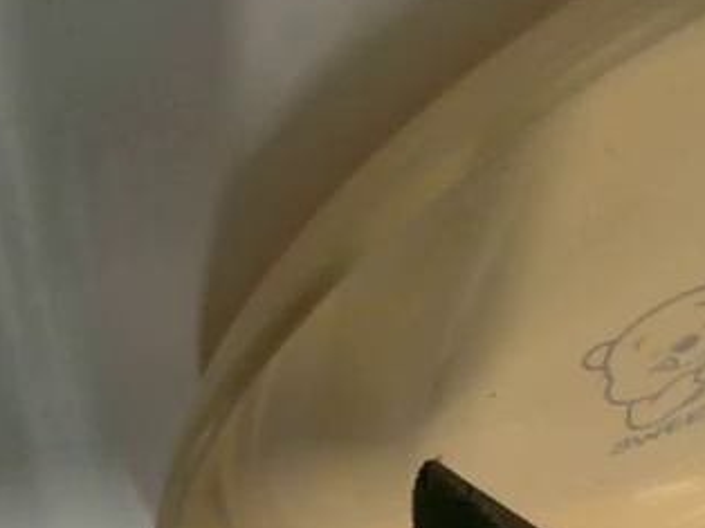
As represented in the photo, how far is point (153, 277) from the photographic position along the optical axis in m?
0.12

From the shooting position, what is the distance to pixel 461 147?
0.11 m

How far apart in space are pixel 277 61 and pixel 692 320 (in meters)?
0.09

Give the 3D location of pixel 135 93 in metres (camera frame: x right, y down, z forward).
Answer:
(-0.025, -0.020, 0.102)

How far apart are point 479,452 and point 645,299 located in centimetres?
4.1

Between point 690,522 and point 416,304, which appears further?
point 690,522

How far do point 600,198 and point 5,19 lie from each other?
82 millimetres

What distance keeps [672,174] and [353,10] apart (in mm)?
55

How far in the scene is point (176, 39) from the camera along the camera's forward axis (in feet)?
0.33

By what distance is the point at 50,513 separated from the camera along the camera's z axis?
151 mm

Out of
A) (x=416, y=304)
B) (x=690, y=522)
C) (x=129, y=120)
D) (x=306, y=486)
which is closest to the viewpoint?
(x=129, y=120)

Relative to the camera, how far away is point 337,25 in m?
0.10

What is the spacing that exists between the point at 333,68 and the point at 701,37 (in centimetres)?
4.5

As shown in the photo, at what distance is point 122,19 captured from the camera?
0.313ft

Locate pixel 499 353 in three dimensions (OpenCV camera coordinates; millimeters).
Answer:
(23, 15, 149)

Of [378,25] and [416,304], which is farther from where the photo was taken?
[416,304]

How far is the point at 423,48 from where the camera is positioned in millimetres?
110

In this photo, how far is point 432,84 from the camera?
11.4 centimetres

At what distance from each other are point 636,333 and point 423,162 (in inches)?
2.59

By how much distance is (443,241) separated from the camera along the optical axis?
0.13m

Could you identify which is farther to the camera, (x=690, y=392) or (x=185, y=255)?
(x=690, y=392)

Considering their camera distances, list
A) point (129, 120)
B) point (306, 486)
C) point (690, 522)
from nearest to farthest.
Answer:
point (129, 120)
point (306, 486)
point (690, 522)

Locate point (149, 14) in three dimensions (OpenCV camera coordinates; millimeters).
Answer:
(-22, -27, 96)
